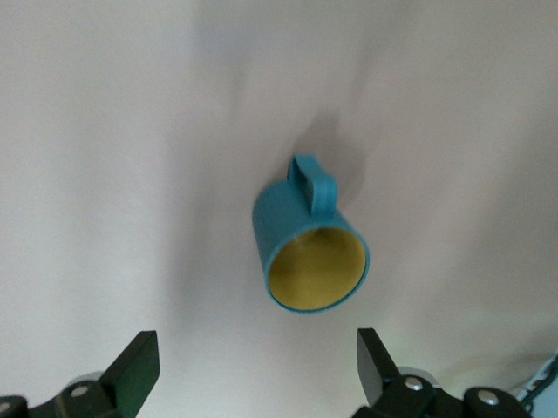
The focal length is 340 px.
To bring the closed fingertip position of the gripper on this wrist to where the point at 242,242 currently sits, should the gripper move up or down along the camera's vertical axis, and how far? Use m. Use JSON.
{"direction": "up", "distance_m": 0.028}

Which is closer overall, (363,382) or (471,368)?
(363,382)

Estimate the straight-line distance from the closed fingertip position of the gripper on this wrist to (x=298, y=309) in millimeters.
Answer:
99

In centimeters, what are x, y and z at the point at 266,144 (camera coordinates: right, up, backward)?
(-1.3, 5.6, -29.1)

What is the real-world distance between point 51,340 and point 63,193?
17.0cm

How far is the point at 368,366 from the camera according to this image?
0.422 feet

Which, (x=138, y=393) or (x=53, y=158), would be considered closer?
(x=138, y=393)

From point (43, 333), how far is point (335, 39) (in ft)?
1.281

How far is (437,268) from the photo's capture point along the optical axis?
15.40 inches

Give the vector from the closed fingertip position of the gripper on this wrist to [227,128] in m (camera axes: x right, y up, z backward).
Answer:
(-0.033, 0.128, -0.115)

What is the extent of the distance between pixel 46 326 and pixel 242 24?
1.107 ft

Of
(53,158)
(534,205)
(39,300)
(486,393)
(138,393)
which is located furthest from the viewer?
(534,205)

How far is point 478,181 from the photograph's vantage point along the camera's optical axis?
340 mm

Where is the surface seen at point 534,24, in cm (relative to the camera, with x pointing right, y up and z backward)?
(20.9, 15.3, -27.6)

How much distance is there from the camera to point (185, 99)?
0.867 feet

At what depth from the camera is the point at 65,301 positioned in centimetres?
32.5

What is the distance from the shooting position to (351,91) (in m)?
0.283

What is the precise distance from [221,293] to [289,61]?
233 mm

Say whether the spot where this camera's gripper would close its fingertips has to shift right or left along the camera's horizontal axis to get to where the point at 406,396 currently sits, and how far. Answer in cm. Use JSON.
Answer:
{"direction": "right", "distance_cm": 4.8}

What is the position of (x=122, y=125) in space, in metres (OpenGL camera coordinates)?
(-0.124, 0.066, -0.262)

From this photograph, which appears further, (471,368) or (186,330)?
(471,368)

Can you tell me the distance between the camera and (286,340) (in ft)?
1.325

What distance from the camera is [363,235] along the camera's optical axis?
13.85 inches

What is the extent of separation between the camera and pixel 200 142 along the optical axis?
0.279m

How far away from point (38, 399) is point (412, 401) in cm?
44.8

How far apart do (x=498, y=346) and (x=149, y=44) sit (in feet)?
1.869

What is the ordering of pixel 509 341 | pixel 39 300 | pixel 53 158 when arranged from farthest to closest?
pixel 509 341
pixel 39 300
pixel 53 158
